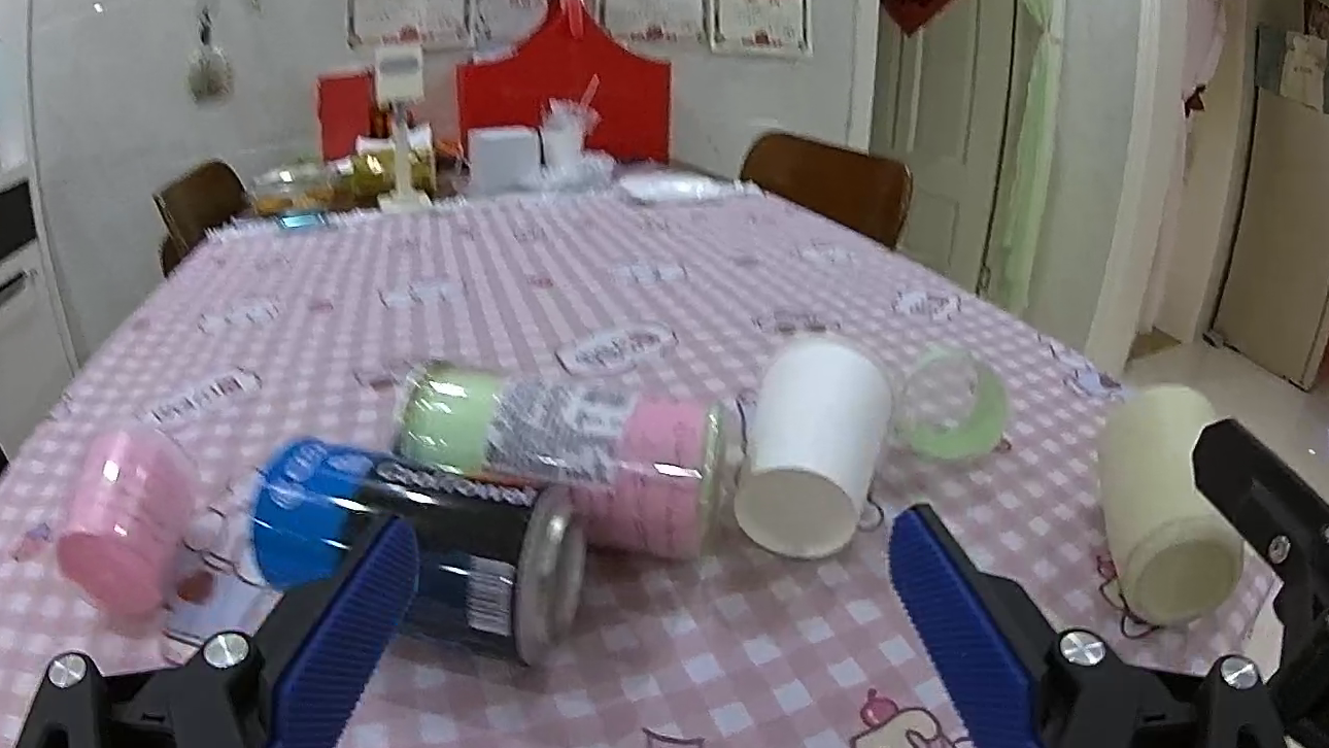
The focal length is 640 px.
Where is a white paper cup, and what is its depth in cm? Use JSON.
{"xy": [811, 447], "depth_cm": 24.7}
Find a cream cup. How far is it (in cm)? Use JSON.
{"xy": [1166, 509], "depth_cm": 19.1}
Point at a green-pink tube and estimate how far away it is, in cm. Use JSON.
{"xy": [574, 442], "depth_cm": 23.9}
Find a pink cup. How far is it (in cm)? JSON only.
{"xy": [121, 519], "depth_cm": 17.9}
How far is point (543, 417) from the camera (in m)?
0.245
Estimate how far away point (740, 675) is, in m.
0.204
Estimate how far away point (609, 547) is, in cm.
25.0
